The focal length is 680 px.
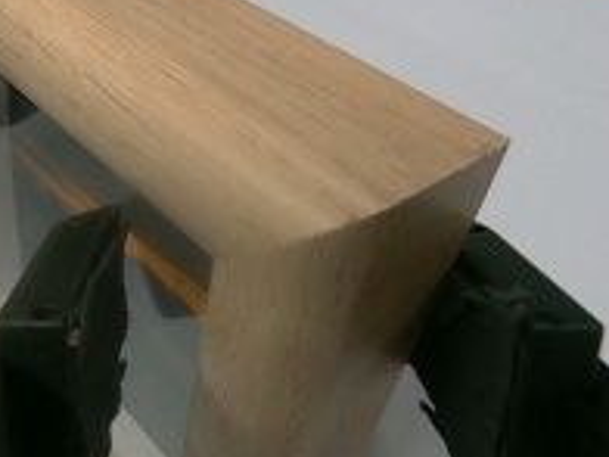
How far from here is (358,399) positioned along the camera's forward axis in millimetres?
87

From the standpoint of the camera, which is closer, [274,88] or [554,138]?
[274,88]

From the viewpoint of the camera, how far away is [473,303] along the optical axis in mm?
83

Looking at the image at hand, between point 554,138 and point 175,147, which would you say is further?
point 554,138

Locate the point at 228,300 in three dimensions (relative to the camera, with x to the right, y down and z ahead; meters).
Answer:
(-0.008, 0.007, 0.068)

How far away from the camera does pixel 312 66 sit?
3.23 inches

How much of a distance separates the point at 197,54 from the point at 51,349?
3.8 centimetres

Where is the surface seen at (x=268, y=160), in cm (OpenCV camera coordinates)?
(-0.4, -0.7, 6.6)

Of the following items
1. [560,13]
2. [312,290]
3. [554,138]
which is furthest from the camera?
[560,13]

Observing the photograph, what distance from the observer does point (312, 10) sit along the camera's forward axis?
0.959 feet

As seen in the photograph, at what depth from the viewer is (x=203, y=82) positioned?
75 mm

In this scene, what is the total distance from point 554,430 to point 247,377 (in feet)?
0.114

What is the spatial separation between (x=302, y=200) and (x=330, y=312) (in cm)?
1.2

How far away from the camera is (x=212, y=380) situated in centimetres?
7.5

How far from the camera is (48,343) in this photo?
2.60 inches

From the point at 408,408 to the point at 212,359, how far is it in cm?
11.4

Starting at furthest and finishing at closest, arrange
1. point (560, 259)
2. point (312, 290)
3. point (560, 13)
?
point (560, 13), point (560, 259), point (312, 290)

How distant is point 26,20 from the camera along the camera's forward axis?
0.268 ft

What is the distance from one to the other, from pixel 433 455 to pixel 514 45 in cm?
16.9

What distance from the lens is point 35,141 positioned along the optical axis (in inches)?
3.77

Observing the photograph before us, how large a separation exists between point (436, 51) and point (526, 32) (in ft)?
0.117

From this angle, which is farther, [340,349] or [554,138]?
[554,138]

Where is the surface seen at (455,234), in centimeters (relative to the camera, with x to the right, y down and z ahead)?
(1.7, 0.1, 8.4)
